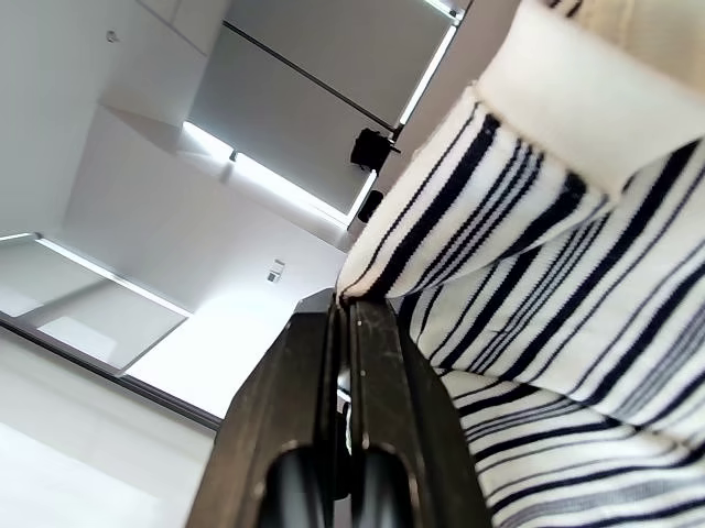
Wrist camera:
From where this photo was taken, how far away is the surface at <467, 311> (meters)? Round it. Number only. 0.10
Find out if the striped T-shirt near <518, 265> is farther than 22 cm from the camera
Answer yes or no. No
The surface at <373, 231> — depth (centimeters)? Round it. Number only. 8
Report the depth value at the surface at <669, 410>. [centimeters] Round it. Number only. 9
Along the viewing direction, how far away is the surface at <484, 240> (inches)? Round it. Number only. 3
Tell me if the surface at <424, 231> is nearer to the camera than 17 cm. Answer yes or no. Yes
